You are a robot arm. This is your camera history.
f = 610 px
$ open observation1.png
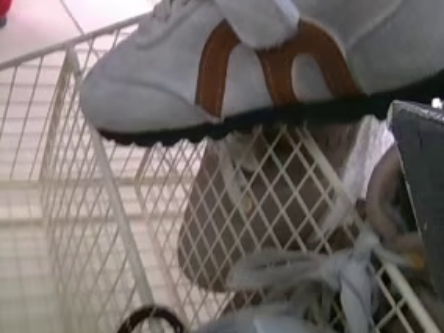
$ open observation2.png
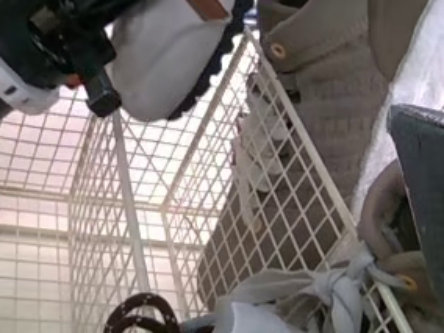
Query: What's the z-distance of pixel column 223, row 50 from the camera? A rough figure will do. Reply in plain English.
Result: The image puts pixel column 223, row 50 at a depth of 27 centimeters.
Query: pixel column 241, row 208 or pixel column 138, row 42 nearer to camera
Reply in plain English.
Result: From the camera's viewpoint, the closer of pixel column 241, row 208 and pixel column 138, row 42 is pixel column 138, row 42.
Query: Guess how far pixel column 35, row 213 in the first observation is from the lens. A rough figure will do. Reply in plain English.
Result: Relative to the camera, pixel column 35, row 213 in the first observation sits at a depth of 40 centimeters.
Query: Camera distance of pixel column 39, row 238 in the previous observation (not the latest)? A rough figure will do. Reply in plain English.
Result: Along the camera's viewing axis, pixel column 39, row 238 in the previous observation (not the latest) is 38 centimeters out.
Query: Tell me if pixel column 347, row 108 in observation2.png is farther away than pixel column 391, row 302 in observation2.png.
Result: Yep.
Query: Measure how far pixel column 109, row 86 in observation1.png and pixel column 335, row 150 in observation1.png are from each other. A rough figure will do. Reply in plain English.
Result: The straight-line distance between pixel column 109, row 86 in observation1.png and pixel column 335, row 150 in observation1.png is 9 centimeters.
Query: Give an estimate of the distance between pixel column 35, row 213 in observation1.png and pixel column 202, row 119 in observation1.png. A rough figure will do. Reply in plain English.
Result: Between pixel column 35, row 213 in observation1.png and pixel column 202, row 119 in observation1.png, the distance is 21 centimeters.
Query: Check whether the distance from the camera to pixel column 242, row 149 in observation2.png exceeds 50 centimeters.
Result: Nope.
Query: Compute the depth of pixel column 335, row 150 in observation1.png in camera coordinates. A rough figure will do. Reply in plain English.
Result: From the lens, pixel column 335, row 150 in observation1.png is about 24 centimeters away.
